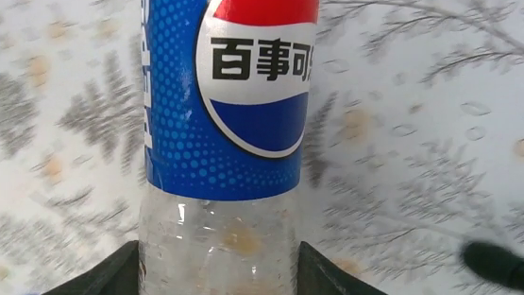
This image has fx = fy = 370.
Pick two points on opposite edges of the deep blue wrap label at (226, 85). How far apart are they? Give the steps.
Physical size ≈ 4.8 cm
Edge pixels: (144, 85), (309, 85)
Apparent size = 309 - 144 = 165 px
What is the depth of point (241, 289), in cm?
12.4
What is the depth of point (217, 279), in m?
0.12
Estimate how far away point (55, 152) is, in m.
0.23
